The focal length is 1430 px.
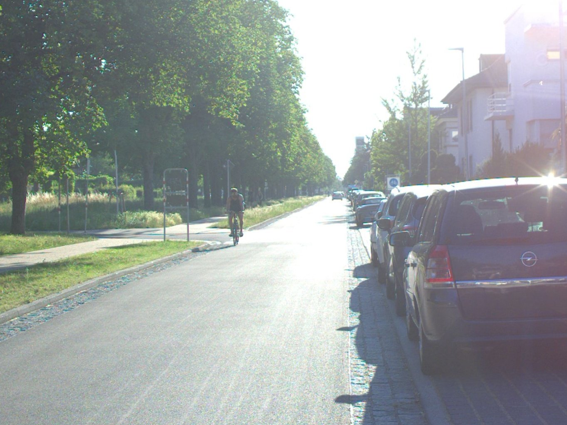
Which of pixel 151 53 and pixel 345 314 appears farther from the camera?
pixel 151 53

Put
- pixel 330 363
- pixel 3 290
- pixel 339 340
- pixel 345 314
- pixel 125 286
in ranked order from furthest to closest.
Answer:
pixel 125 286, pixel 3 290, pixel 345 314, pixel 339 340, pixel 330 363

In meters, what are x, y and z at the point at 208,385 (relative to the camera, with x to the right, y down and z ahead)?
(-0.61, 1.42, 11.74)

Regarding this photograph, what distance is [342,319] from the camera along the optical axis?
57.7 ft

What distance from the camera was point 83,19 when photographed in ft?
119

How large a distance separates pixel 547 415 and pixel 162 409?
2.78 meters

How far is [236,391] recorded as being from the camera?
37.5 feet

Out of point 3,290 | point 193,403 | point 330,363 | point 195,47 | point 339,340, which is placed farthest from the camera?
point 195,47

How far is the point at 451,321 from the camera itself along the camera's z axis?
11.3 m

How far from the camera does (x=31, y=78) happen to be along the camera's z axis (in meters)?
40.4

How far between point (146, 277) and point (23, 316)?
28.4ft

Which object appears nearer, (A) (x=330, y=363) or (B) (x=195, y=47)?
(A) (x=330, y=363)

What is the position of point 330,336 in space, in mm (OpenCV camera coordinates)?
(516, 1353, 15696)

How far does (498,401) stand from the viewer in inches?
422

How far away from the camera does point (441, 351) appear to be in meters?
11.9

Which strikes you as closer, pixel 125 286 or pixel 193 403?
pixel 193 403

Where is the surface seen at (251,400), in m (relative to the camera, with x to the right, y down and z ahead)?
(-0.24, 1.43, 10.94)

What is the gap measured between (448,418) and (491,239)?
6.18 ft

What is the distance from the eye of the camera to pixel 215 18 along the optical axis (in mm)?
41016

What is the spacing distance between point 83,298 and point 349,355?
8.89 metres

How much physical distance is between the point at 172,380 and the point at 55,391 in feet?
3.49

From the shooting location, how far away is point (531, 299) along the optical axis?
37.7 feet

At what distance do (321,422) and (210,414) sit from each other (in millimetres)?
835
